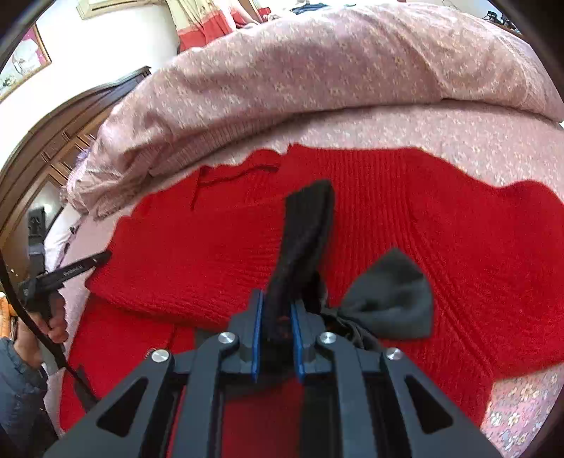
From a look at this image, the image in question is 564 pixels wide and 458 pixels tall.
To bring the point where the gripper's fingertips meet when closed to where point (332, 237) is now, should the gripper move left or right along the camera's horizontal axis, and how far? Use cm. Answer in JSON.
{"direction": "right", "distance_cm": 4.0}

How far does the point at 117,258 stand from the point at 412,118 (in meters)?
0.430

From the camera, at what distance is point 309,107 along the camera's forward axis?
0.240 metres

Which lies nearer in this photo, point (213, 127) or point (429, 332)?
point (429, 332)

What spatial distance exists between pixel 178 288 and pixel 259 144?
0.217 m

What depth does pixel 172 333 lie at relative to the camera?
0.148 m

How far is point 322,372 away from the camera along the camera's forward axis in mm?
65

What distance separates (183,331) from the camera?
147 millimetres

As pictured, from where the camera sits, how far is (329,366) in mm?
67

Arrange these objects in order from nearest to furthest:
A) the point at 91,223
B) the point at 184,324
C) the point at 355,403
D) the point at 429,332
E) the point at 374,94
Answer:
1. the point at 355,403
2. the point at 429,332
3. the point at 184,324
4. the point at 374,94
5. the point at 91,223

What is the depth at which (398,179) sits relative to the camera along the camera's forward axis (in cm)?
14.2

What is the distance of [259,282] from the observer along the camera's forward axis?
14.2cm

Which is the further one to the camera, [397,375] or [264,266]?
[264,266]

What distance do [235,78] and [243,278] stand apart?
0.770 ft

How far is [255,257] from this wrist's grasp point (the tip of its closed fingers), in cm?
3.8

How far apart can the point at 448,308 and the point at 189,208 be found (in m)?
0.255

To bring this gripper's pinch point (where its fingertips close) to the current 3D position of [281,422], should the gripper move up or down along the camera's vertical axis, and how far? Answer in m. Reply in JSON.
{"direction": "down", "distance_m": 0.063}

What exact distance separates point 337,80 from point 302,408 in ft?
1.024

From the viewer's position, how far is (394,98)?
205 mm

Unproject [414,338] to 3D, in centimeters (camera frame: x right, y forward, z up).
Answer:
(7.3, 8.6, -5.1)

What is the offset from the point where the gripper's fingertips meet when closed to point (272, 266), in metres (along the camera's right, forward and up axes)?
(-0.001, 0.016, 0.019)

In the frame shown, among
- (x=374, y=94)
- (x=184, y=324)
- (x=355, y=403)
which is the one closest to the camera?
(x=355, y=403)

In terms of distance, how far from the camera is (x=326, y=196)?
144mm

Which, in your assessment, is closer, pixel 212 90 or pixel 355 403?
pixel 355 403

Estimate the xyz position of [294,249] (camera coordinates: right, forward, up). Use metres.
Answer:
(0.013, 0.129, -0.005)

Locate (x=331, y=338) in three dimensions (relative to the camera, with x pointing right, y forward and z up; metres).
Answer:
(0.023, 0.077, -0.039)

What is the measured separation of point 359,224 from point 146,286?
0.634 ft
